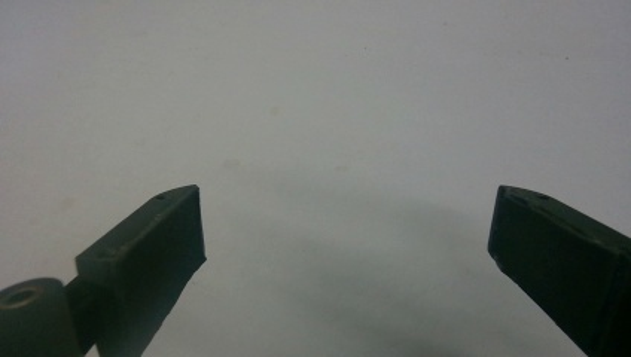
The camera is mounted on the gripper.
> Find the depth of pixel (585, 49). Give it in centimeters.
Looks like 20.3 centimeters.
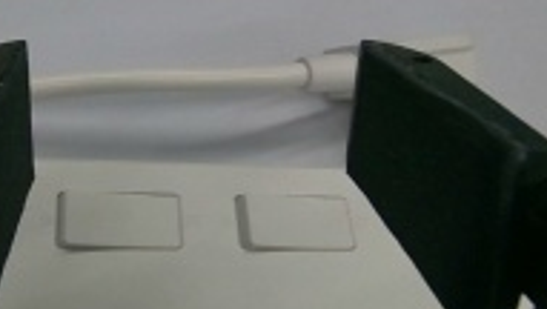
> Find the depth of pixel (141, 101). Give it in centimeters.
Looks like 19.2 centimeters.
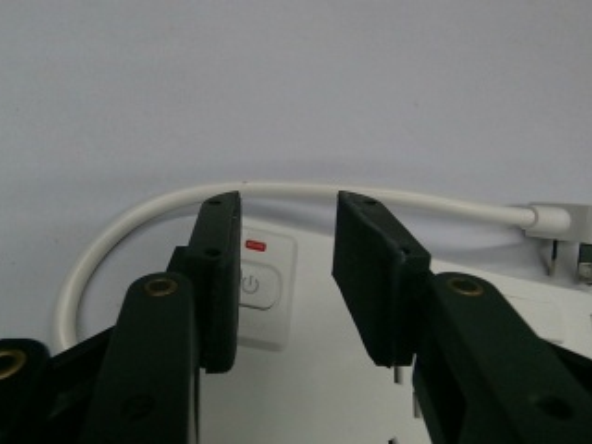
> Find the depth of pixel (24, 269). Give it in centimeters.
Looks like 13.5 centimeters.
